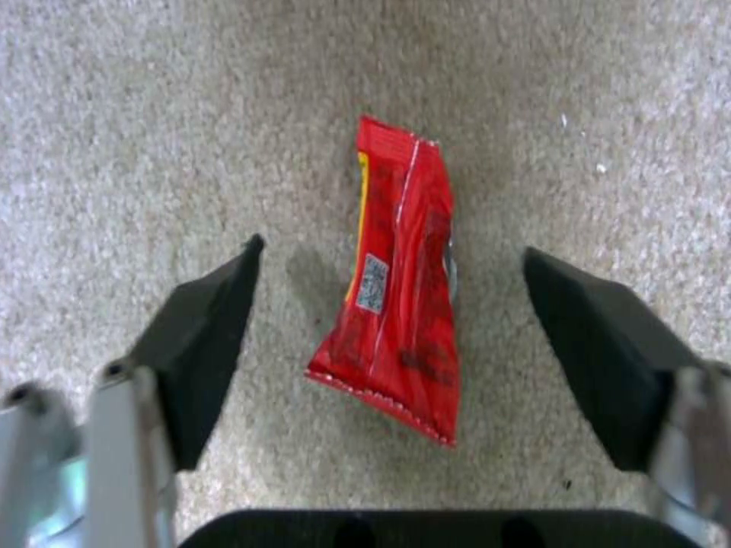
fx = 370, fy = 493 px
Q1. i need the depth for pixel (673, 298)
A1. Depth: 0.128 m.

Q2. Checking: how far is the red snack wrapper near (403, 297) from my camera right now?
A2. Close to 0.124 m.

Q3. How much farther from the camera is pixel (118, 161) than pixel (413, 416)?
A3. My estimate is 0.022 m.

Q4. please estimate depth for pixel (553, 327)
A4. Looks like 0.113 m.

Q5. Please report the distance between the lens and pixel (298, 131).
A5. 0.141 m, roughly.

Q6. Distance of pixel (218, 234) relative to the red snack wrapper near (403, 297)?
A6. approx 0.073 m

